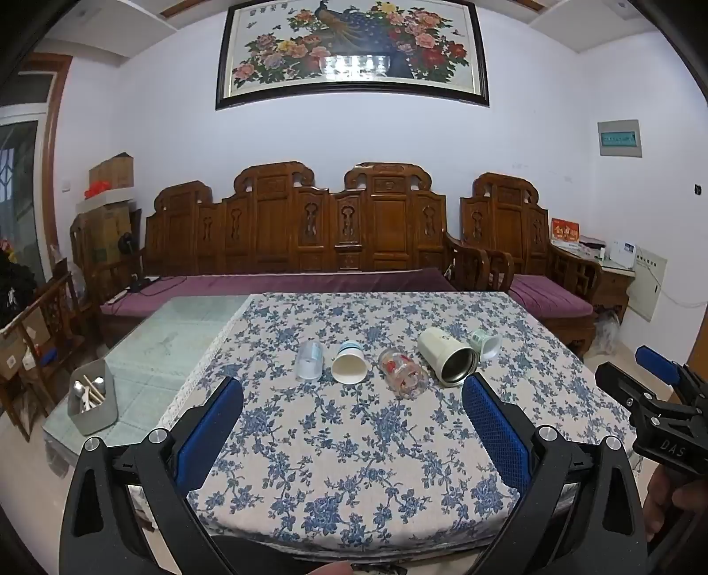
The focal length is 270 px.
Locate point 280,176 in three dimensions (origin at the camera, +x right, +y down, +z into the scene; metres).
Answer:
(-0.451, -0.763, 1.510)

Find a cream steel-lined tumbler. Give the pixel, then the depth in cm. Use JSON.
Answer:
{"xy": [447, 356], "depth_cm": 48.6}

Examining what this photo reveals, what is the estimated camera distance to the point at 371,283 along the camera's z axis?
4.539ft

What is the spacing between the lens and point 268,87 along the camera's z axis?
1292 millimetres

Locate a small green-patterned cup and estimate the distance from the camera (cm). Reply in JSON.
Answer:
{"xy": [486, 343], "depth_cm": 57.9}

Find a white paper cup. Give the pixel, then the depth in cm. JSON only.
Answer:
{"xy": [350, 367], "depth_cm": 53.1}

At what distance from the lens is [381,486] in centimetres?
31.9

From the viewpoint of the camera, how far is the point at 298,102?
135.1 cm

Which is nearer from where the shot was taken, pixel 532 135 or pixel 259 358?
pixel 259 358

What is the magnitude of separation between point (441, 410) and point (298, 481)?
0.283 m

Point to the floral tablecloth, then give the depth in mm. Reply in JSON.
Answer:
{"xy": [354, 442], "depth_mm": 397}

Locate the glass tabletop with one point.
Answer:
(168, 345)

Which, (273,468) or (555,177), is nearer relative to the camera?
(273,468)

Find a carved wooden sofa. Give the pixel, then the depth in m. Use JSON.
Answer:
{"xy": [301, 239], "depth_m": 1.590}

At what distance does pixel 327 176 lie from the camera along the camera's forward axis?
5.036 ft

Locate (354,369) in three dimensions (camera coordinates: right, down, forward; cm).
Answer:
(0.1, 13.9, 53.2)

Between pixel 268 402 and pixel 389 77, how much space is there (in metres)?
1.821

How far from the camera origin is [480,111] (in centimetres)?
132.5

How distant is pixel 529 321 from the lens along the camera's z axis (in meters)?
0.756

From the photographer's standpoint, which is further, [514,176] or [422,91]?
[514,176]

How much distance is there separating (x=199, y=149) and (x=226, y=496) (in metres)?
1.976

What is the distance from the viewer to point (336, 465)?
0.356 m

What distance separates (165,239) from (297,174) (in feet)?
3.512
